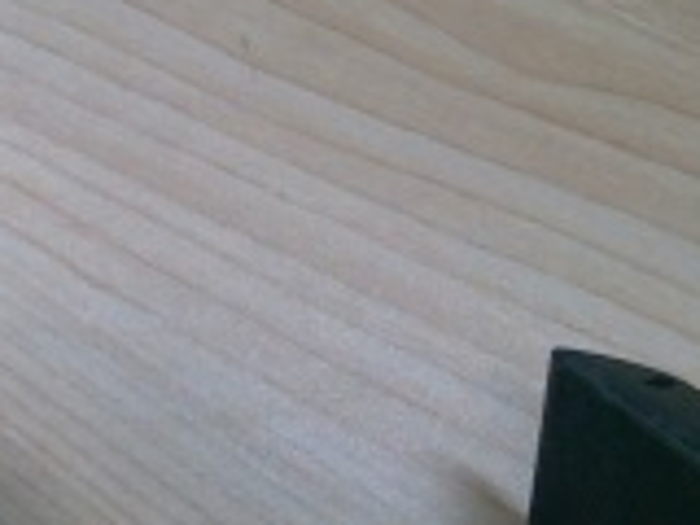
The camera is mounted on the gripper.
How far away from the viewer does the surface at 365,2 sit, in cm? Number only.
16

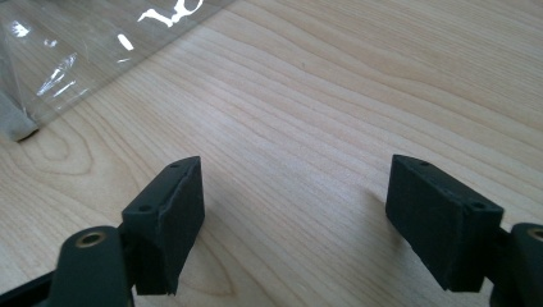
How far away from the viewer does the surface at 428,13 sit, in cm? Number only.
17

